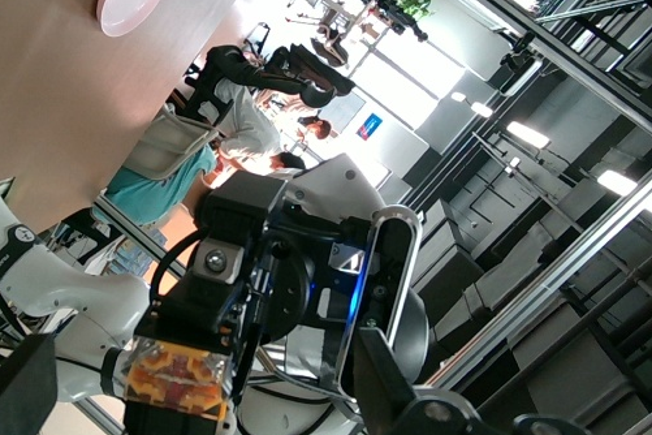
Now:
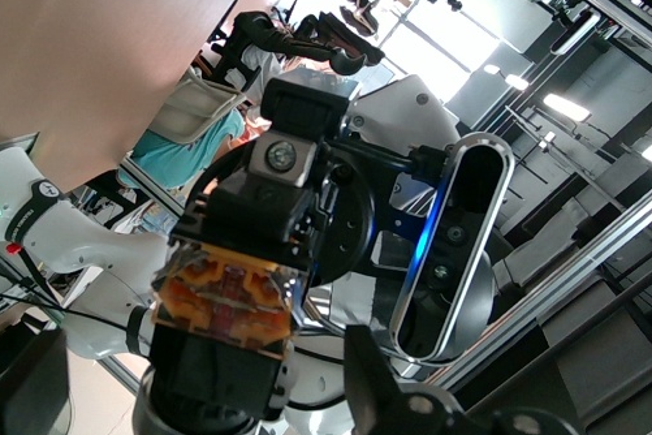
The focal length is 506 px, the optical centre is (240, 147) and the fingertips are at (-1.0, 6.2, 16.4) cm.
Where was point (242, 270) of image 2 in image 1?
[185, 357]
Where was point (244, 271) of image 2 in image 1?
[186, 357]
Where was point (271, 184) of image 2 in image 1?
[208, 284]
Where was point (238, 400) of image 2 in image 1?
out of view
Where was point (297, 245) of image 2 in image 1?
[225, 334]
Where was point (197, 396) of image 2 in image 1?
out of view
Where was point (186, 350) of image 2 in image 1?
[149, 417]
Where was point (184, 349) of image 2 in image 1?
[147, 416]
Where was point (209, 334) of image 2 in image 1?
[164, 404]
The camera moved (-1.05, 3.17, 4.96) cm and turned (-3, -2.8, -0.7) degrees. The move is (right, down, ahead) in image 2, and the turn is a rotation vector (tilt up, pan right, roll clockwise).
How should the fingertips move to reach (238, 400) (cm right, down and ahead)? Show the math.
Match in image 1: out of view, so can't triangulate
Depth ≈ 15.2 cm
Right of the camera = (x - centre x) · depth / focal length = (238 - 240) · 15.2 / 506 = -0.1 cm
Down from the camera = (y - centre y) · depth / focal length = (400 - 147) · 15.2 / 506 = 7.6 cm
From the fingertips = (right, down, depth) - fingertips = (-0.1, 7.6, 15.2) - (-1.0, 6.2, 16.4) = (0.9, 1.4, -1.2) cm
If I closed now, would that point be between the fingertips? maybe
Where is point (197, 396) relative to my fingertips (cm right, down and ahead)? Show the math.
Match in image 1: out of view, so can't triangulate
Depth ≈ 15.5 cm
Right of the camera = (x - centre x) · depth / focal length = (197 - 240) · 15.5 / 506 = -1.3 cm
Down from the camera = (y - centre y) · depth / focal length = (396 - 147) · 15.5 / 506 = 7.6 cm
From the fingertips = (right, down, depth) - fingertips = (-1.3, 7.6, 15.5) - (-1.0, 6.2, 16.4) = (-0.3, 1.4, -0.9) cm
If I closed now, would that point be between the fingertips? maybe
